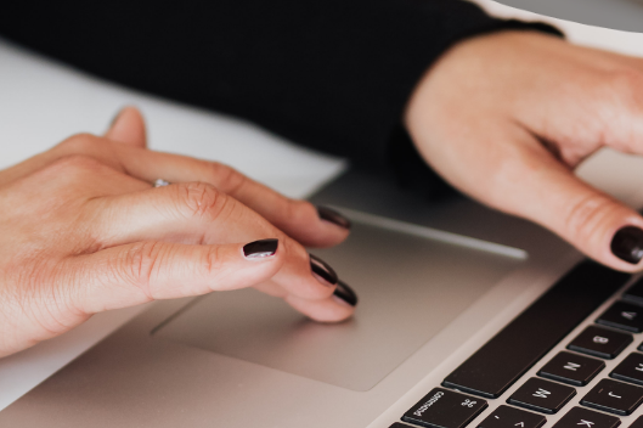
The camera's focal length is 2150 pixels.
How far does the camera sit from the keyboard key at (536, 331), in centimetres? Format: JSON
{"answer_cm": 70.9}
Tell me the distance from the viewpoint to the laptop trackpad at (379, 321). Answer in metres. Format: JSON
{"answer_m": 0.722}
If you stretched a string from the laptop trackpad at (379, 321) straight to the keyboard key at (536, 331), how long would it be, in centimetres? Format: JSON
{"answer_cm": 5.3}
